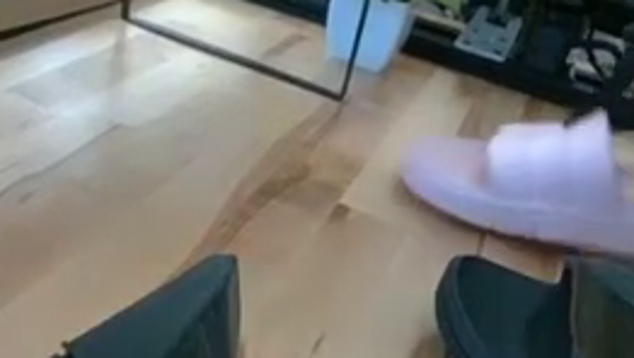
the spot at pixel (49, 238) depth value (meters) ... 0.384
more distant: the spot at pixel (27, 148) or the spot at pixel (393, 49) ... spot at pixel (393, 49)
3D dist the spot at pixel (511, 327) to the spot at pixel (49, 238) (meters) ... 0.223
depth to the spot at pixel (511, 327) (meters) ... 0.352
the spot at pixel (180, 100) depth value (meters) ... 0.545
